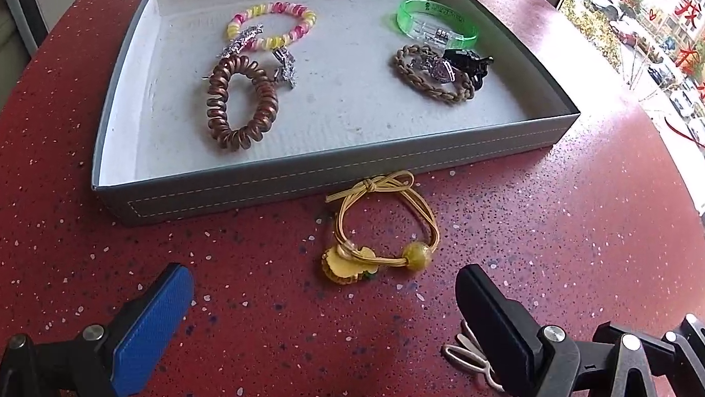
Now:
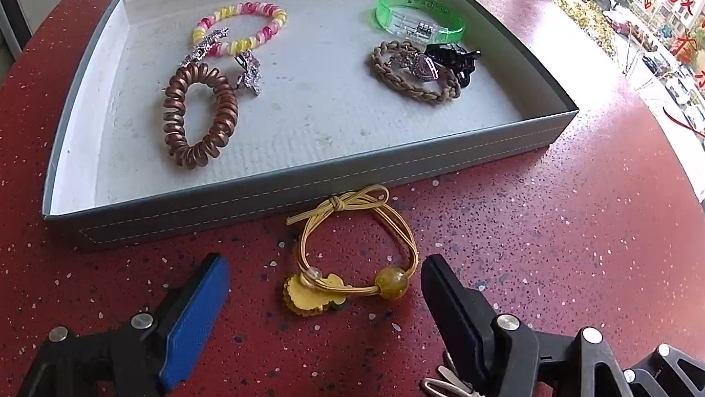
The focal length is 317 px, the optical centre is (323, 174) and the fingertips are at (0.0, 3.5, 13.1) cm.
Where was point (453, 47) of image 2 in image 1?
[468, 53]
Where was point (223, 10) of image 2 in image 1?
[255, 8]
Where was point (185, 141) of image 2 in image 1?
[228, 126]
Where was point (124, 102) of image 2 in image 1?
[161, 88]
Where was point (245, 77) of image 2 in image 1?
[283, 71]
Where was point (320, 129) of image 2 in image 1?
[351, 121]
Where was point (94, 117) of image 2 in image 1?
[133, 100]
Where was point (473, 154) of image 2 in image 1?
[485, 148]
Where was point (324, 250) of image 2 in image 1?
[357, 226]
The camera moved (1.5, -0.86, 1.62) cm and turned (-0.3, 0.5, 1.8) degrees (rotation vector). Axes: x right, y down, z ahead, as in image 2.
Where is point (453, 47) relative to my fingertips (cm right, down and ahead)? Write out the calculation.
In image 1: (468, 53)
Lens distortion: too large to triangulate
Depth by eye ~ 18.7 cm
Right of the camera ~ 8.7 cm
Down from the camera ~ -8.5 cm
Offset = (right, down, depth) - fingertips = (8.7, -8.5, 18.7) - (0.0, 3.5, 13.1) = (8.7, -12.0, 5.6) cm
Between the fingers? no
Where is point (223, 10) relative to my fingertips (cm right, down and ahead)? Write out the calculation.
In image 1: (255, 8)
Lens distortion: too large to triangulate
Depth by eye ~ 21.1 cm
Right of the camera ~ -7.7 cm
Down from the camera ~ -12.6 cm
Offset = (right, down, depth) - fingertips = (-7.7, -12.6, 21.1) - (0.0, 3.5, 13.1) = (-7.7, -16.1, 8.0) cm
Between the fingers? no
